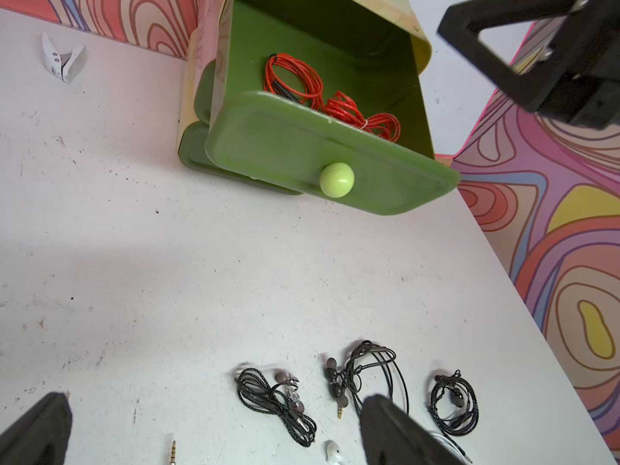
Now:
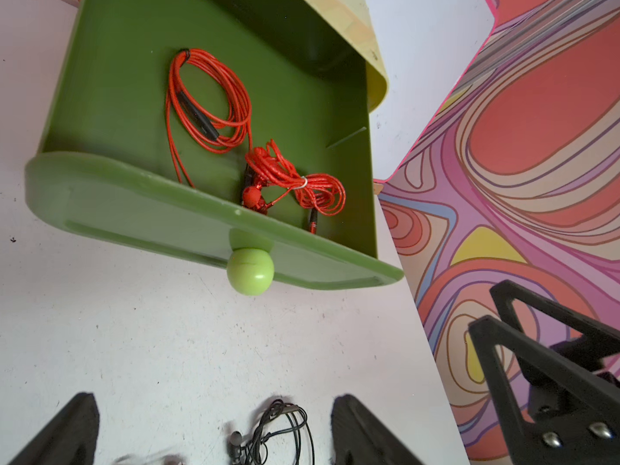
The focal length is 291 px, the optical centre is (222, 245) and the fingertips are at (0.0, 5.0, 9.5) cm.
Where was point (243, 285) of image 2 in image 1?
[330, 188]
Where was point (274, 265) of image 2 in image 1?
[354, 175]
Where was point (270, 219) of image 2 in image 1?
[348, 127]
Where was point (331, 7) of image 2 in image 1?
[378, 6]
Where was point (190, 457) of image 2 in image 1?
[295, 374]
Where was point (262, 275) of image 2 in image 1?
[345, 180]
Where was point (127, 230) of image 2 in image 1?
[257, 158]
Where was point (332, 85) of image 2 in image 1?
[384, 62]
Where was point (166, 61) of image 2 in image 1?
[262, 64]
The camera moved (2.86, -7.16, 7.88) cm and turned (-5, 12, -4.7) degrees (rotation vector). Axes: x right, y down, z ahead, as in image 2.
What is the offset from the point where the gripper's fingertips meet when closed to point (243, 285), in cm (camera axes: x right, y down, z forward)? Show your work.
In image 1: (330, 188)
Lens distortion: small
Without the rotation = (330, 188) rotated by (5, -12, 4.7) degrees = (271, 171)
Shift in y = 171 − 285 = -114 px
Pixels from centre = 171 − 245 = -74 px
Depth = (focal length × move down − pixels from centre × move ahead) / shift = (291 × (-7.16) − (-74) × 7.88) / (-114) = (-2083.56 − (-583.12)) / (-114) = -1500.44 / (-114) = 13.2 cm
Right of the camera = (x − centre x) × depth / focal length = (243 − 222) × 13.2 / 291 = 1.0 cm
Down from the camera = (y − centre y) × depth / focal length = (285 − 245) × 13.2 / 291 = 1.8 cm
Offset = (right, down, depth) − fingertips = (1.0, 1.8, 13.2) − (0.0, 5.0, 9.5) = (1.0, -3.2, 3.7) cm
Between the fingers? no
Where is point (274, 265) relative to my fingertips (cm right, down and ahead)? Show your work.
In image 1: (354, 175)
Lens distortion: small, but non-square pixels can throw off triangulation
Depth ≈ 16.1 cm
Right of the camera = (x − centre x) × depth / focal length = (274 − 222) × 16.1 / 291 = 2.9 cm
Down from the camera = (y − centre y) × depth / focal length = (265 − 245) × 16.1 / 291 = 1.1 cm
Offset = (right, down, depth) − fingertips = (2.9, 1.1, 16.1) − (0.0, 5.0, 9.5) = (2.9, -3.9, 6.6) cm
Between the fingers? no
